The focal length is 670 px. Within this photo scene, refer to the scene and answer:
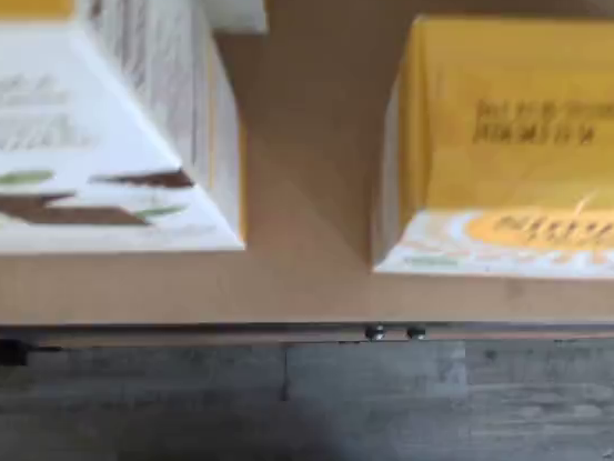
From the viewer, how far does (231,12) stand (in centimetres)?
27.7

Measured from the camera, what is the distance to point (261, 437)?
963mm

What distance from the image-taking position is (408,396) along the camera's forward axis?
0.965 meters

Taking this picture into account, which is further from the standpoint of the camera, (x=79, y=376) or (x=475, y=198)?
(x=79, y=376)

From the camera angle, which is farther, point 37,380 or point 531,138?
point 37,380

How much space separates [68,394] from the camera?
98.3 cm

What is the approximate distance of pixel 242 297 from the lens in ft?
0.907

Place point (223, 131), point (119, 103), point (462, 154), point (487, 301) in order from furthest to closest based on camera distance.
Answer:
point (487, 301)
point (223, 131)
point (462, 154)
point (119, 103)

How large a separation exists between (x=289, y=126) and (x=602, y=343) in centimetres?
83.8

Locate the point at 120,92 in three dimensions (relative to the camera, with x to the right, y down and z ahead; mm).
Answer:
(-30, -22, 110)

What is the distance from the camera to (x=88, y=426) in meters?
0.974

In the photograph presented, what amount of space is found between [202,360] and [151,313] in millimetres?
733

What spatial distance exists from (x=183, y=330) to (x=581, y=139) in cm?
21.4

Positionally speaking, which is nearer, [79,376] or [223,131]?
[223,131]

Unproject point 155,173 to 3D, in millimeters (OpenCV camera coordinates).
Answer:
(-34, -13, 154)

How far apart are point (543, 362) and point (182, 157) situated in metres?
0.921

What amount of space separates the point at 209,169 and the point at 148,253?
105 millimetres

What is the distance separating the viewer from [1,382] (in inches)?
38.95

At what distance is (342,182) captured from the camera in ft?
0.928

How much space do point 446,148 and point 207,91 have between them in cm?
7.5

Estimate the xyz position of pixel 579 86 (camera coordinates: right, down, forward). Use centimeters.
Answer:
(6.0, -3.2, 14.7)

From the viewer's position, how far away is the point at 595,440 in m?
0.946

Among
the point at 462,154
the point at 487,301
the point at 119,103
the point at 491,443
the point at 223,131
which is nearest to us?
the point at 119,103
